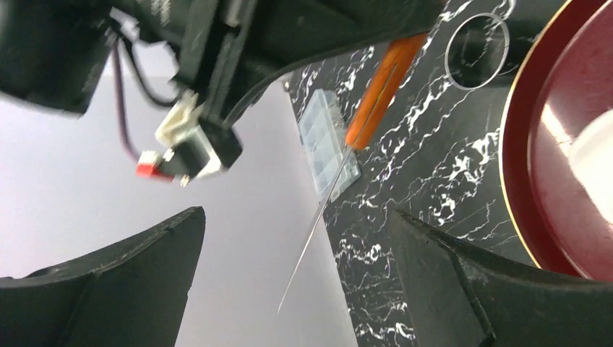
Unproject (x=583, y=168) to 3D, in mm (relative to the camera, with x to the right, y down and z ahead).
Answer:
(230, -6, 251)

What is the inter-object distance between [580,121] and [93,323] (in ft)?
1.11

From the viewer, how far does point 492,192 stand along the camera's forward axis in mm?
332

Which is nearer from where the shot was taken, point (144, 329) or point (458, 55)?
point (144, 329)

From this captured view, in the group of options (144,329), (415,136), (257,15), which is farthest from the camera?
(415,136)

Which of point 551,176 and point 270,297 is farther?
point 270,297

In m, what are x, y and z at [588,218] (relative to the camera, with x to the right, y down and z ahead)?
(0.233, 0.034, 0.250)

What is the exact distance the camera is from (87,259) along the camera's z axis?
0.277 feet

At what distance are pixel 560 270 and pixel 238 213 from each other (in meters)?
0.59

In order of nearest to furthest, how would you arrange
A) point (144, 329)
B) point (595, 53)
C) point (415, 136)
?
1. point (144, 329)
2. point (595, 53)
3. point (415, 136)

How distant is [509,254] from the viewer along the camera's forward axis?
319 millimetres

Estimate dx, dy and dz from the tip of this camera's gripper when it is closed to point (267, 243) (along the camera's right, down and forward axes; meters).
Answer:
(-0.075, 0.135, 0.569)

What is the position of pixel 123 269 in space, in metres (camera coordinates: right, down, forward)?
(-0.046, 0.024, 0.081)

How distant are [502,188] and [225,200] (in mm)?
570

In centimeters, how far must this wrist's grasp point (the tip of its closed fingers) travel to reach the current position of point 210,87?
7.9

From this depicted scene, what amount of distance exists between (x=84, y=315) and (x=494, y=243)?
373mm

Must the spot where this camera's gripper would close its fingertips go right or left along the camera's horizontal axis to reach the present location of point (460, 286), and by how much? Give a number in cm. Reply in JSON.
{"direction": "right", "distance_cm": 4.5}

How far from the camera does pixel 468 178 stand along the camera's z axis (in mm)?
360

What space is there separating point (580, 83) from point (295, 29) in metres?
0.25

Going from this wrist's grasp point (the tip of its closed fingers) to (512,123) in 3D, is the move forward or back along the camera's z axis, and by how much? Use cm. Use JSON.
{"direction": "forward", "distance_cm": 13.6}

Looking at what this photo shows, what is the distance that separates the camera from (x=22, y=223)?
584mm

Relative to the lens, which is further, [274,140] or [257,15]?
[274,140]

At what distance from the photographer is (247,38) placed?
0.495 ft

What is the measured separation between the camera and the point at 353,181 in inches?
23.67

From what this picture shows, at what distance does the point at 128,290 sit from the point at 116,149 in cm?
71.6

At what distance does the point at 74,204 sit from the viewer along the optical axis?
2.042 feet

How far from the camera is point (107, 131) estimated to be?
2.295 ft
